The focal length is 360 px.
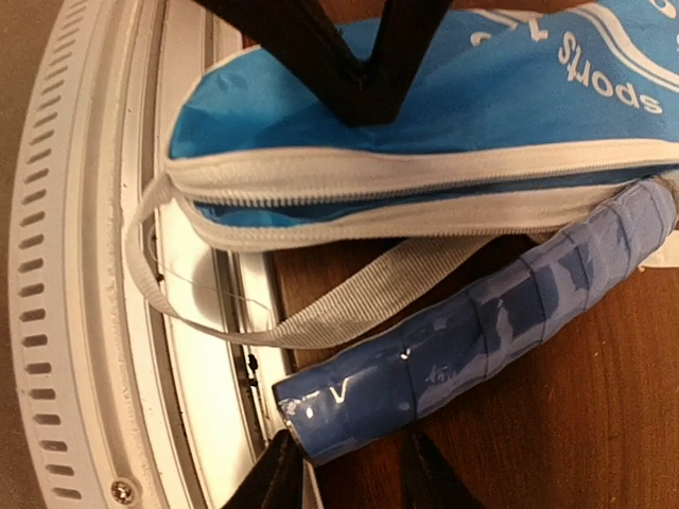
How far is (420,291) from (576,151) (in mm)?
77

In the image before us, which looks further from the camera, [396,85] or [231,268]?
[231,268]

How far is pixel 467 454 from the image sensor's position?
110 millimetres

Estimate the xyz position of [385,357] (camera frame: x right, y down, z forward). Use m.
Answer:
(0.010, 0.026, 0.085)

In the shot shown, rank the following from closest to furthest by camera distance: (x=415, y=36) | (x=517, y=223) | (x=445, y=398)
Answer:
(x=415, y=36), (x=445, y=398), (x=517, y=223)

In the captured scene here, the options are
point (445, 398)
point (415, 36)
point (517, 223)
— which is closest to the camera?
point (415, 36)

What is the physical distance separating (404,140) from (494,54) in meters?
0.056

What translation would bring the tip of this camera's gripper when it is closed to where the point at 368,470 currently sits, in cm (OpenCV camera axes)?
(0.7, 2.1, 1.6)

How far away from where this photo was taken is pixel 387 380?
83 millimetres

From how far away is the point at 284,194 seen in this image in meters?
0.089

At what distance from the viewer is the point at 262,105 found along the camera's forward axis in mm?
101

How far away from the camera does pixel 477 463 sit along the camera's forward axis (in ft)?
0.358

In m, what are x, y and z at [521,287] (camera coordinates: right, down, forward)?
(0.048, 0.010, 0.090)

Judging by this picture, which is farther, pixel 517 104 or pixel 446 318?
pixel 517 104

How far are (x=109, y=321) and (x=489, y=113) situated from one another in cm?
15.6

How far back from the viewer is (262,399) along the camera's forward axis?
113 millimetres

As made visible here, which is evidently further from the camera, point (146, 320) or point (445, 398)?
point (146, 320)

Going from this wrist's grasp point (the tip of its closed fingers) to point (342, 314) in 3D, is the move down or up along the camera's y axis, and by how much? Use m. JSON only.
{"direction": "up", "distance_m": 0.034}

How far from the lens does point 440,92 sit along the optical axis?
10.9 centimetres

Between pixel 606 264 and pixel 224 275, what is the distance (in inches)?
5.05

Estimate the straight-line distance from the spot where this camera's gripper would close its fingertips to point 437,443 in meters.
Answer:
0.038

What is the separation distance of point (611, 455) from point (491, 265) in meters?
0.105

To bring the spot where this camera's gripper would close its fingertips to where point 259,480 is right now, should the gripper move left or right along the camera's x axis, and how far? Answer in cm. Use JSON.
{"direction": "left", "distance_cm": 2.0}

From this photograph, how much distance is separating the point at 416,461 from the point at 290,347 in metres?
0.058

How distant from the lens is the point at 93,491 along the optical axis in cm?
9.8

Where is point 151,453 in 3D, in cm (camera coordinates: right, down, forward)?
(-7.1, 7.4, 10.5)

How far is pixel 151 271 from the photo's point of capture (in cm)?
12.0
